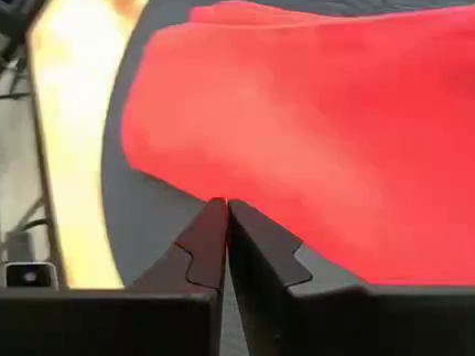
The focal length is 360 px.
Is the cloth @ (x=360, y=122) left or right of the robot hand? Tell me briefly.

Right, I think.

In the gripper frame, how far must I translate up or down so I'm aligned with the cloth @ (x=360, y=122)? Tell me briefly.

10 millimetres up.

Looking down the gripper's axis, how far ahead of the tips is the cloth @ (x=360, y=122)? Tell me briefly.

74 millimetres in the pointing direction.

